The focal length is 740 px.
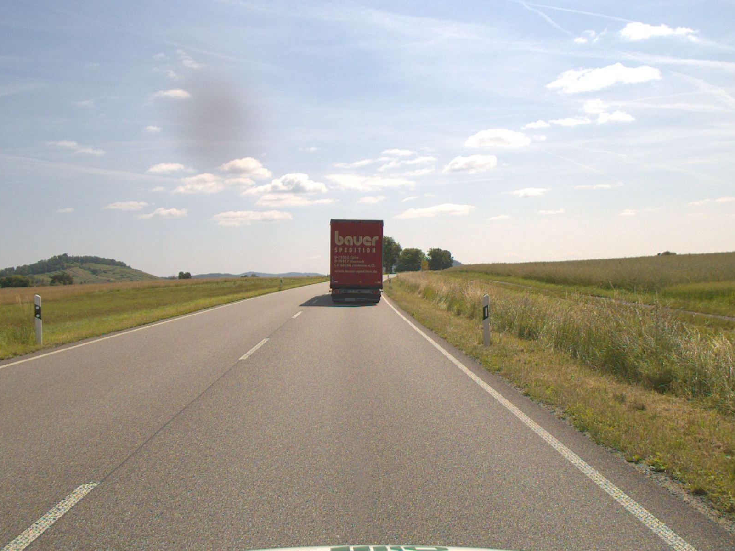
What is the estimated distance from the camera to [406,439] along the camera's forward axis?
687cm

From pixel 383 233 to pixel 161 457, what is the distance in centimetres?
2896

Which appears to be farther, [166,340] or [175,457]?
[166,340]

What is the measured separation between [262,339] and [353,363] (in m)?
4.83

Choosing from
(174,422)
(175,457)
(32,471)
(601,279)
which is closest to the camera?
(32,471)

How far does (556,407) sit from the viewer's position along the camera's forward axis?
8741 mm

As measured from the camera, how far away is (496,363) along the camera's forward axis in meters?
12.8

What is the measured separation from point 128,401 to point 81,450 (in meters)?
2.46

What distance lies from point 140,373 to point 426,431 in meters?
5.72

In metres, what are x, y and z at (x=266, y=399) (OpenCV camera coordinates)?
(-1.22, 1.42, 8.88)

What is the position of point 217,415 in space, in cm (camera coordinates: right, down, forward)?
(-160, 141, 783)

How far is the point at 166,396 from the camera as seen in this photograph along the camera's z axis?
901 cm

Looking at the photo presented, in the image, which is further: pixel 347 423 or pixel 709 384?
pixel 709 384

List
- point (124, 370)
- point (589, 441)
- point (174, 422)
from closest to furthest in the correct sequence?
point (589, 441), point (174, 422), point (124, 370)

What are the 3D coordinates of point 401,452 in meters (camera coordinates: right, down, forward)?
(0.29, 1.45, 6.40)

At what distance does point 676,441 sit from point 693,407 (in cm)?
183

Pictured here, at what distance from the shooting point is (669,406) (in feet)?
27.8

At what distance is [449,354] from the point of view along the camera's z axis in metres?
14.1

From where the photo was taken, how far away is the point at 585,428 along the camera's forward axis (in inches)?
300

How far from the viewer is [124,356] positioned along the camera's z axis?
13573 mm

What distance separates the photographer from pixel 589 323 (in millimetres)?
12592

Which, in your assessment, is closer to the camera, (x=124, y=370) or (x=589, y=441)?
(x=589, y=441)

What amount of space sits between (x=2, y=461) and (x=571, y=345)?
1077 cm
